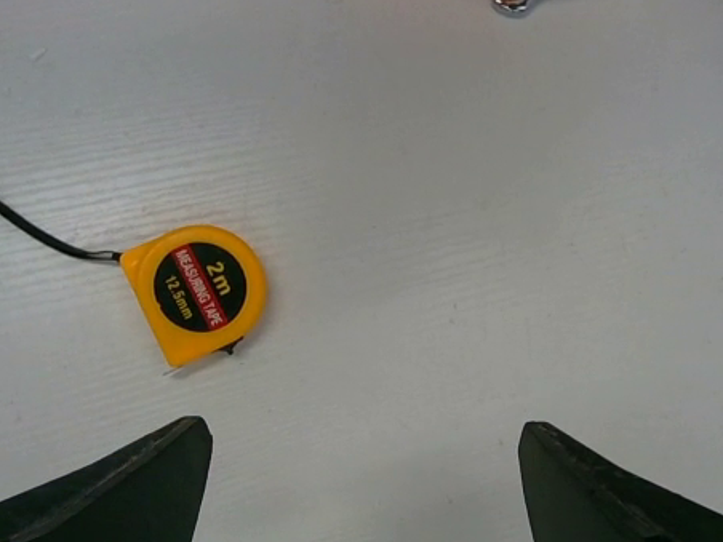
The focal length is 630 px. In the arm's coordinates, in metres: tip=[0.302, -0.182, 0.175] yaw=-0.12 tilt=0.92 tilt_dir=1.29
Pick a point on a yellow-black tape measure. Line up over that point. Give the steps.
Yellow-black tape measure: at (197, 293)
Going straight down, the gripper lands at: (309, 401)
Error right in the image ≈ -0.051 m
Error up in the image ≈ 0.049 m
Image right, in the arm's axes = (cos(yaw), sin(yaw)) = (cos(-0.12), sin(-0.12)) = (0.993, -0.120)
Image up, in the arm's axes = (-sin(yaw), cos(yaw)) = (0.120, 0.993)
Move = error right × image right + error up × image up = -0.051 × (0.993, -0.120) + 0.049 × (0.120, 0.993) = (-0.045, 0.055) m
Target = tip + move = (0.302, -0.182) + (-0.045, 0.055) = (0.257, -0.127) m
Distance to move = √((-0.045)² + 0.055²) = 0.071 m
Lined up already (within 0.02 m)? 0.071 ≥ 0.02, so no
